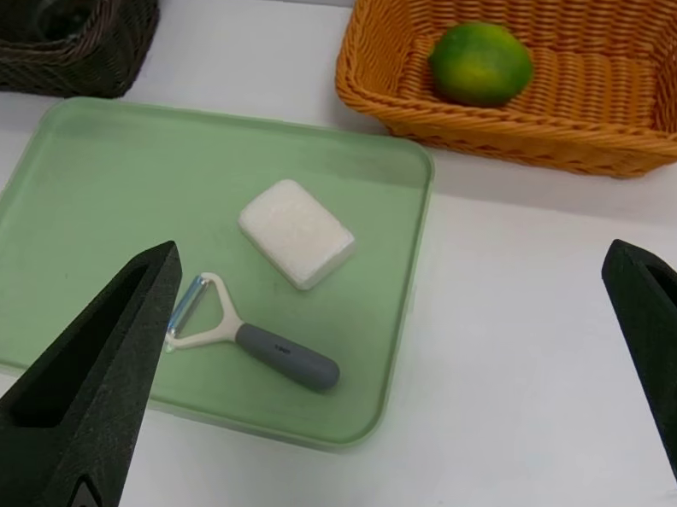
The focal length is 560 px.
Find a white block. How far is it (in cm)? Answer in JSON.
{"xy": [297, 231], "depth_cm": 44.2}
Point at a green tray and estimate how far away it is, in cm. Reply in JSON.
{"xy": [73, 212], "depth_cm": 50.1}
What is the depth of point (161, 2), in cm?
60.3
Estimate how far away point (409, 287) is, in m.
0.436
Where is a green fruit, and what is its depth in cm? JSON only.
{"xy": [480, 62], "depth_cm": 43.7}
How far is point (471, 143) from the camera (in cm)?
46.4
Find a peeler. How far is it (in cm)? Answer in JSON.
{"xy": [251, 338], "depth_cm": 41.9}
